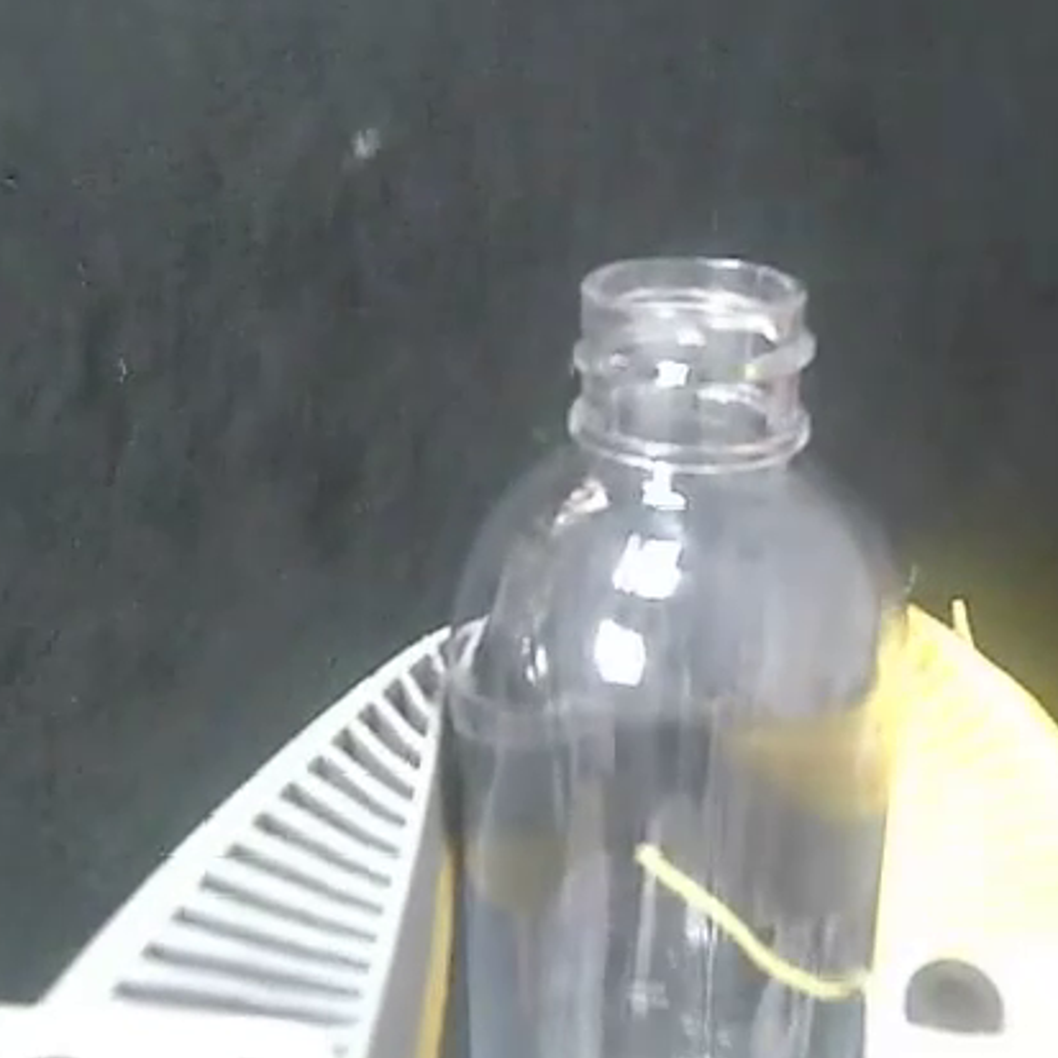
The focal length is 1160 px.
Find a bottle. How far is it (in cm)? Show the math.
Pixel: (649, 813)
Opposite edges: (452, 674), (872, 691)
Size in pixels = √((872 - 452)² + (691 - 674)²) = 420 px
Physical size ≈ 3.9 cm
Depth = focal length × physical size / size in pixels = 1160 × 3.9 / 420 = 10.8 cm
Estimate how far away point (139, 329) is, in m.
0.255
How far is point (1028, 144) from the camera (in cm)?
28.0
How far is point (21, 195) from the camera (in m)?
0.267
